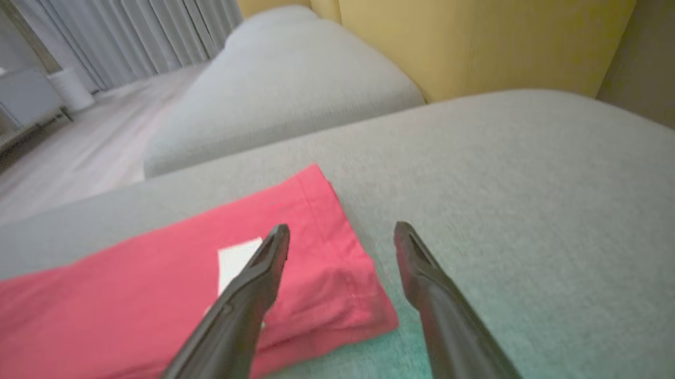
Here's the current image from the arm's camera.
How much distance separates the camera from pixel (170, 99)? Round it. Don't use digits.
=> seven feet
How much distance separates the camera from pixel (99, 65)? Round it. Don't use digits.
=> nine feet
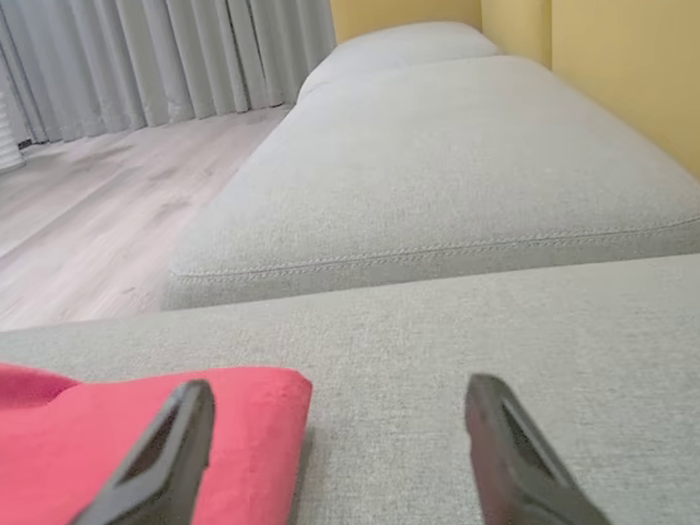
How much distance separates the camera from pixel (420, 180)? Round it. Don't use digits.
=> two feet
How much distance separates the camera from pixel (14, 225)? Round it. Don't use digits.
=> seven feet
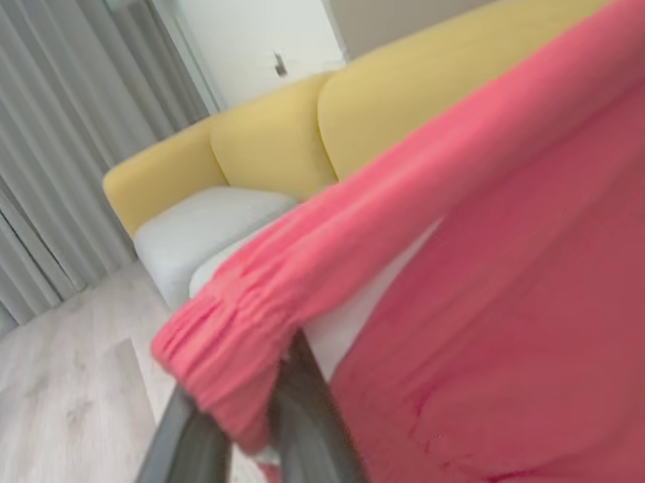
How much distance separates the camera from pixel (199, 86)? Round it. Don't use digits.
=> ten feet
How much distance separates the camera from pixel (31, 353)? Round it. Don't use digits.
=> eight feet
